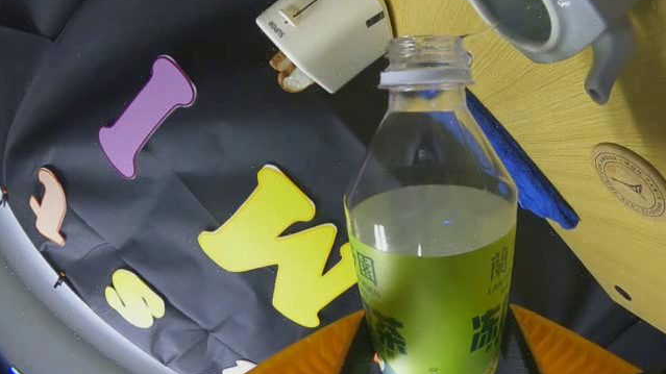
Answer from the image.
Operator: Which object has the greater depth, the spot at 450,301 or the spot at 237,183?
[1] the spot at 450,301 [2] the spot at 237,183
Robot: [2]
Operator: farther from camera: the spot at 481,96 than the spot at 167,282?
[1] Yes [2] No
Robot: [2]
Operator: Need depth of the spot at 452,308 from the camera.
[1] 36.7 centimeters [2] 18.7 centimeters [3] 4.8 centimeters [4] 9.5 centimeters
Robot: [4]
